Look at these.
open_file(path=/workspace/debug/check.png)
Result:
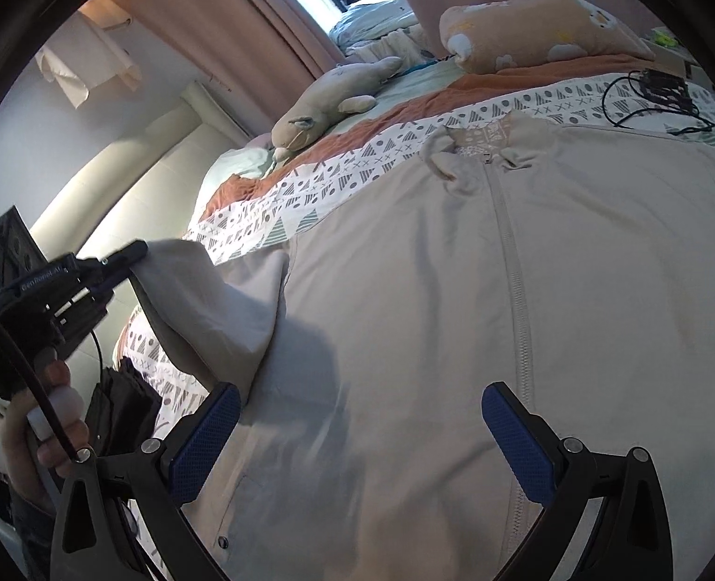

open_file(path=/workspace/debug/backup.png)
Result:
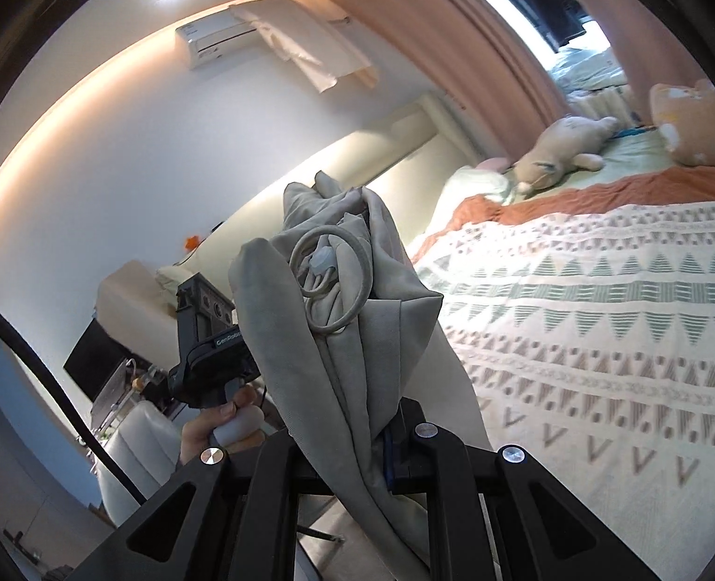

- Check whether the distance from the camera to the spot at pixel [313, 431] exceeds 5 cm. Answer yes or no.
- yes
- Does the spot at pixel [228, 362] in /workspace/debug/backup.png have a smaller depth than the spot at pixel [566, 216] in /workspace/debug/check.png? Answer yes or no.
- yes
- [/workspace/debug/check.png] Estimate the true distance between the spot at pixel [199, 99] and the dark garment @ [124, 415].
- 156.6 cm
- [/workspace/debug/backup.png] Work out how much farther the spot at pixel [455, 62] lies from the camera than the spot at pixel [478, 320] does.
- 46.1 cm
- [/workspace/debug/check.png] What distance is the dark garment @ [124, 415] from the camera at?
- 37.2 cm
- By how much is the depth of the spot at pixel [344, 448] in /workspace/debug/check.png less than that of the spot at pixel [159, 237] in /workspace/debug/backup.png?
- 86.6 cm
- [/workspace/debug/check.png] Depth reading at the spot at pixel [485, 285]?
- 22.2 cm
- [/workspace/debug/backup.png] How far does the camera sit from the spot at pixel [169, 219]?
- 108.6 cm
